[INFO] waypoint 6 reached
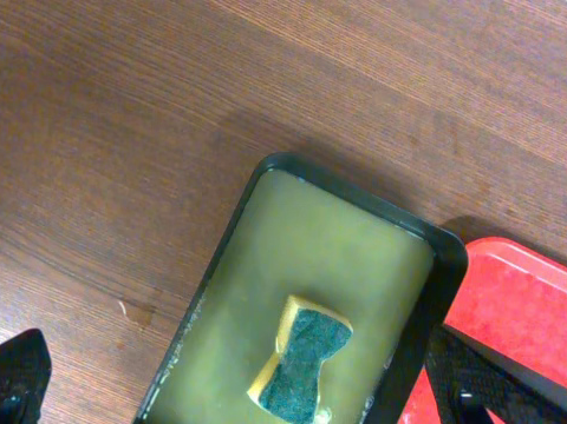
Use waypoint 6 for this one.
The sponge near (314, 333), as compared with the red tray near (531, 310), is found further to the left in the image.
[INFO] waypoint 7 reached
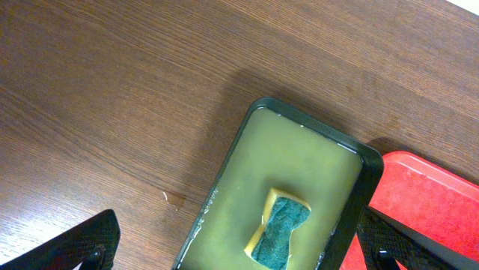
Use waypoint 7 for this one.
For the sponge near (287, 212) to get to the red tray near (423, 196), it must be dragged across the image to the right.
